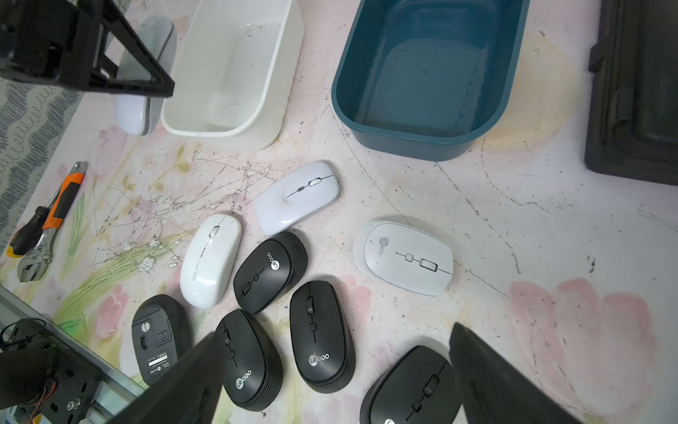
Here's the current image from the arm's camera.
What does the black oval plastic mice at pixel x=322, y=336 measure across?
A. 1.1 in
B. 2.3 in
B
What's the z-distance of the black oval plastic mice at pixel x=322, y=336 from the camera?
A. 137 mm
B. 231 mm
B
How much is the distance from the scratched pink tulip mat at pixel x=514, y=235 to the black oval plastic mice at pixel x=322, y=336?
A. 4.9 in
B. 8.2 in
B
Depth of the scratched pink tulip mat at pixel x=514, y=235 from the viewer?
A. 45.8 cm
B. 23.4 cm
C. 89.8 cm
B
